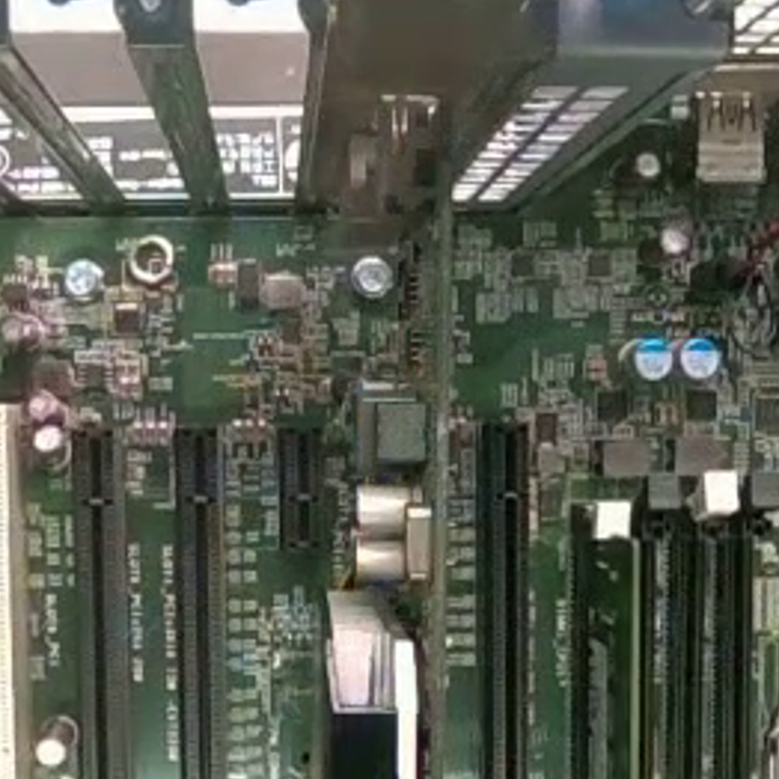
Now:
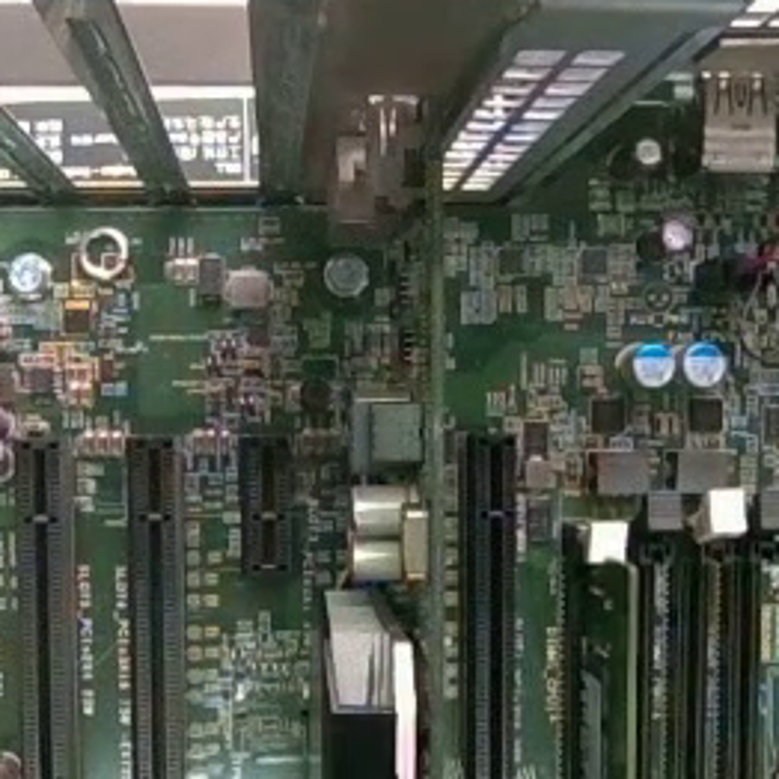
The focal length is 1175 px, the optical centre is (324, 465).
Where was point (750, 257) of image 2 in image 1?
[741, 260]
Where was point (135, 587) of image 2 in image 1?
[180, 564]
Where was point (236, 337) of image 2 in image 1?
[272, 335]
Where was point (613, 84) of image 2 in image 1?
[618, 112]
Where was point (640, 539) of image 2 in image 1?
[642, 517]
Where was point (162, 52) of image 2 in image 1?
[227, 87]
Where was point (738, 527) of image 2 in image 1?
[731, 507]
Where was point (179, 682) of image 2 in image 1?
[220, 651]
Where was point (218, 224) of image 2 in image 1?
[254, 232]
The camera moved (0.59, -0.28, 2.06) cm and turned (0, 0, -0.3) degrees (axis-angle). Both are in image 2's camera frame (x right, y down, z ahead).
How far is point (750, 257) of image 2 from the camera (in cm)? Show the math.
Match in image 1: (741, 260)
Lens distortion: small
Without the rotation = (741, 260) rotated by (0, 0, 0.3) degrees = (742, 262)
Shift in x = 742 - 750 = -8 px, too small to triangulate
Depth ≈ 21.7 cm
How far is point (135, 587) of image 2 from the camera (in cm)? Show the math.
Match in image 1: (180, 564)
Lens distortion: small
Without the rotation = (180, 564) rotated by (0, 0, 0.3) degrees = (179, 563)
Shift in x = 179 - 135 = 44 px
Pixels from centre = 179 - 324 = -145 px
Depth = (focal length * move right - pixels from centre * move ahead) / shift = (1175 * 0.59 - (-145) * 2.06) / 44 = (693.25 - (-298.7)) / 44 = 991.95 / 44 = 22.5 cm
